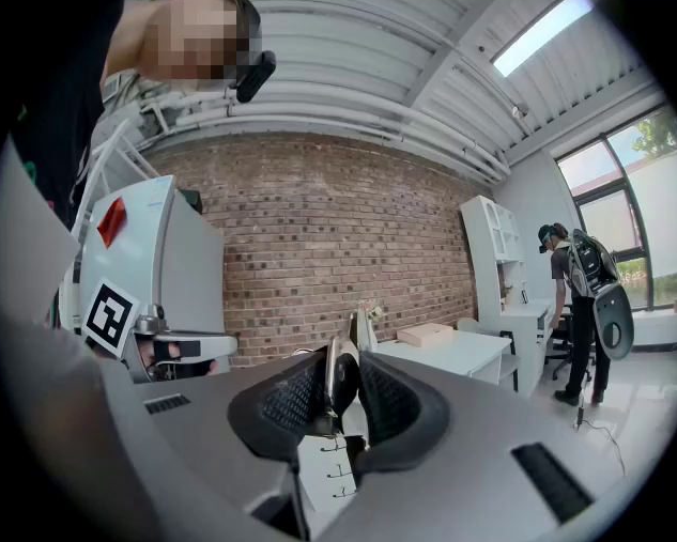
(1) nearer the camera? the point at (x=448, y=312) or the point at (x=200, y=275)
a) the point at (x=448, y=312)
b) the point at (x=200, y=275)
Solution: b
(2) how far the point at (x=398, y=250) from the point at (x=310, y=289)
a) 75 centimeters
b) 115 centimeters
c) 178 centimeters
d) 48 centimeters
Solution: a
(3) is the point at (x=310, y=289) further away than 64 centimeters from cam
a) Yes
b) No
Solution: a
